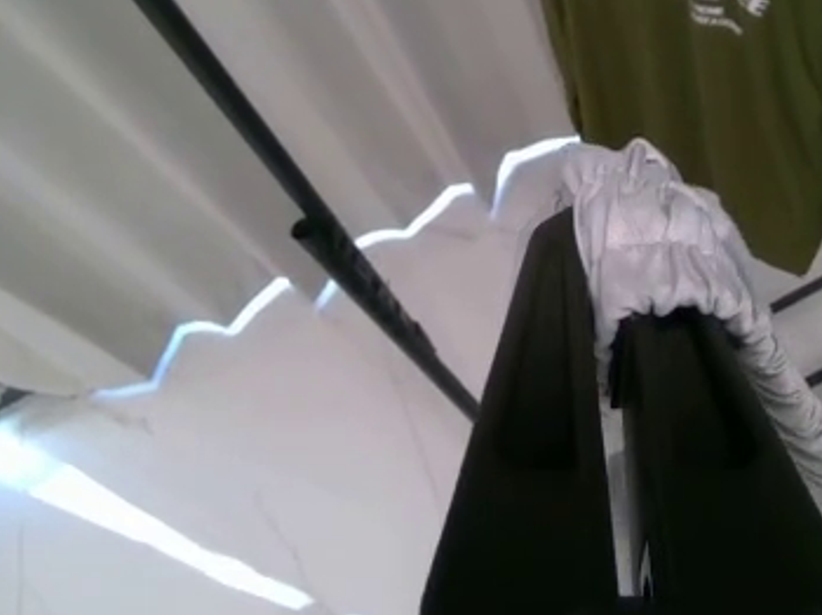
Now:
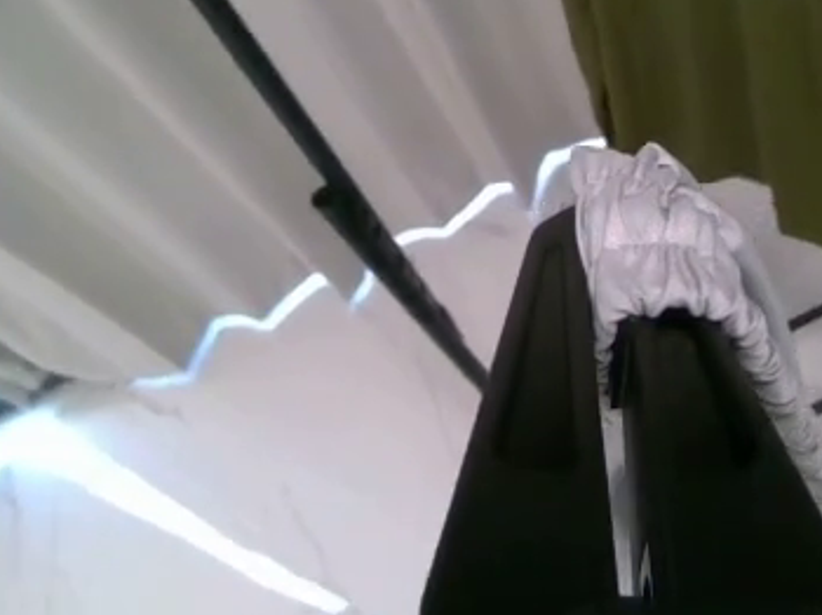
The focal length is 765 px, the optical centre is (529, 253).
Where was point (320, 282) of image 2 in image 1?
[284, 285]
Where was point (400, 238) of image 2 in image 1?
[361, 240]
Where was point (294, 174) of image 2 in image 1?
[256, 183]
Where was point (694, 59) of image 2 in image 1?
[650, 85]
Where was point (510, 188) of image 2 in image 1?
[470, 190]
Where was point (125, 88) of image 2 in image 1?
[83, 102]
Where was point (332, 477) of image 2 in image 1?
[302, 482]
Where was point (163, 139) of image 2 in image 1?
[122, 152]
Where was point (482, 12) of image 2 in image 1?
[441, 22]
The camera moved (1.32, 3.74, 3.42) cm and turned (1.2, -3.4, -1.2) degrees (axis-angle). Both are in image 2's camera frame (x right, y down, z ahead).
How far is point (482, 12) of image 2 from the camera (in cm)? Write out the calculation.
In image 1: (441, 22)
Lens distortion: small
With the camera's turn undone = (441, 22) rotated by (-1.2, 3.4, 1.2) degrees = (492, 39)
Shift in y = 39 - 12 = 27 px
Pixels from centre = 39 - 253 = -214 px
Depth = (focal length × move down - pixels from centre × move ahead) / shift = (765 × 3.74 - (-214) × 3.42) / 27 = (2861.1 - (-731.88)) / 27 = 3592.98 / 27 = 133.1 cm
